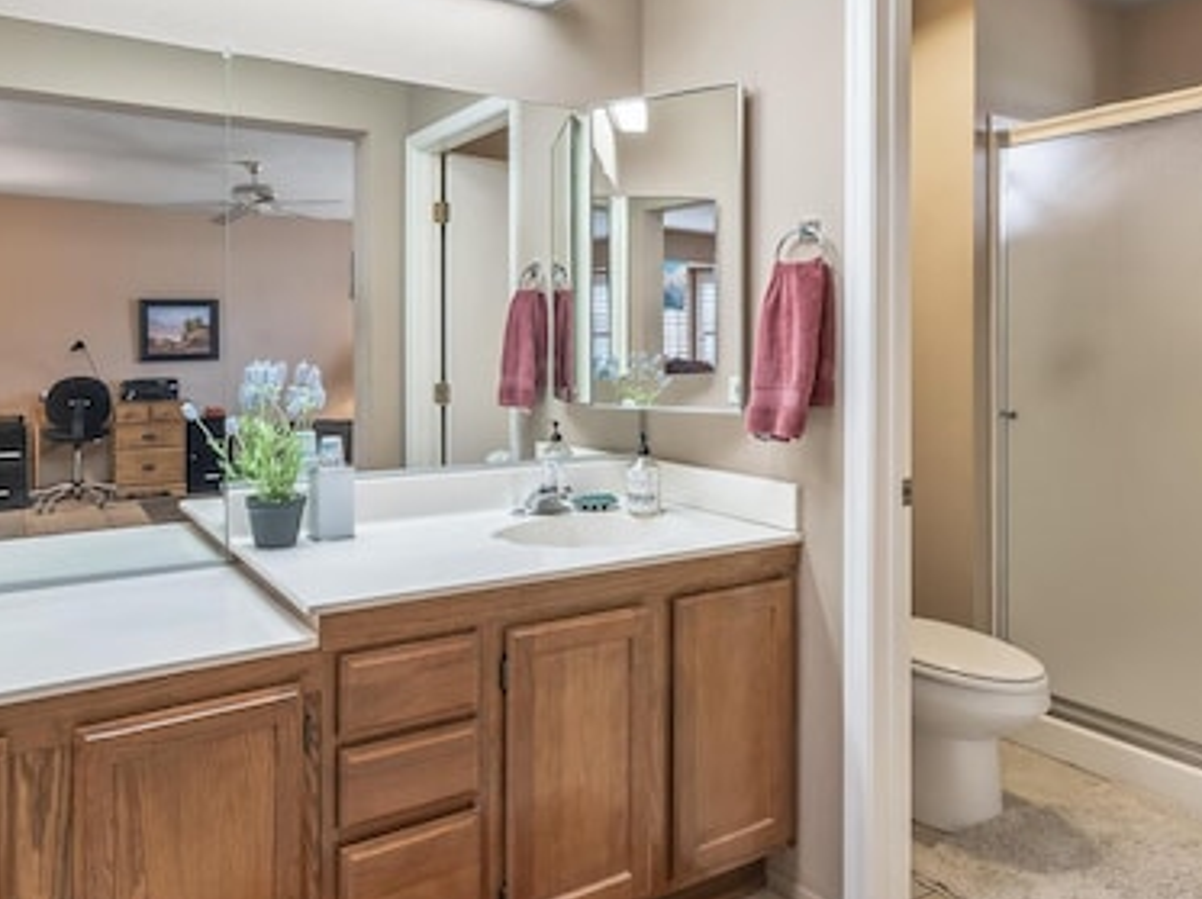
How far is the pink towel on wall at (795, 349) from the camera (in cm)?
190.6
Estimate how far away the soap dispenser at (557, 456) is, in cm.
225.8
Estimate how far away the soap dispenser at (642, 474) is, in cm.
221.9
